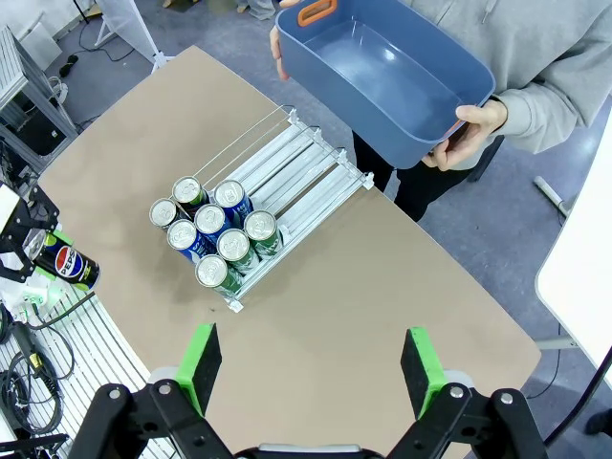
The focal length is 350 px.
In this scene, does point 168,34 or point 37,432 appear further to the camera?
point 168,34

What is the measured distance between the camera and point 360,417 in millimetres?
572

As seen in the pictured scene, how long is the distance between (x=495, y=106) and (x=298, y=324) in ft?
1.62

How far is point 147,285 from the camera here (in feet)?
2.15

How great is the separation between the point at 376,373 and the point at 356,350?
5.9 centimetres

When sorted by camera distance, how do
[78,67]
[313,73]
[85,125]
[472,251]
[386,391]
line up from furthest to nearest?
1. [78,67]
2. [85,125]
3. [472,251]
4. [386,391]
5. [313,73]

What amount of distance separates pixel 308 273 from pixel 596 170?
87.0 centimetres

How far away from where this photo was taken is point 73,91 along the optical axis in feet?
6.34

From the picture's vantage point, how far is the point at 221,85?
79.8 centimetres

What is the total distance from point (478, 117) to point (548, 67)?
0.21 m

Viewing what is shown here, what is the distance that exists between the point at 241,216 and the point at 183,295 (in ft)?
0.69

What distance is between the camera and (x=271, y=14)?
77.66 inches

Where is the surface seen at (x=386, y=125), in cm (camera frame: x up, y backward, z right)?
(13.7, -40.1, 10.0)

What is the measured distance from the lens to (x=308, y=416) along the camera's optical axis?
0.58 meters

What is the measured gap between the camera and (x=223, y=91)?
0.79m

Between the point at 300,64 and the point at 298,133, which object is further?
the point at 298,133

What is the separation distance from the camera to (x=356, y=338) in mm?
616

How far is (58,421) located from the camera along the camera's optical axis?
0.67 m

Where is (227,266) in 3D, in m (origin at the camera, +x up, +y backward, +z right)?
(-0.045, -0.523, -0.122)

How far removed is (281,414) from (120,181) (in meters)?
0.62

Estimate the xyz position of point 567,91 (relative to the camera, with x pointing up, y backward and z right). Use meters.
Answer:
(0.228, -0.390, 0.410)

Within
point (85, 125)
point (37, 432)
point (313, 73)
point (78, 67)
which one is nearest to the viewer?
point (313, 73)
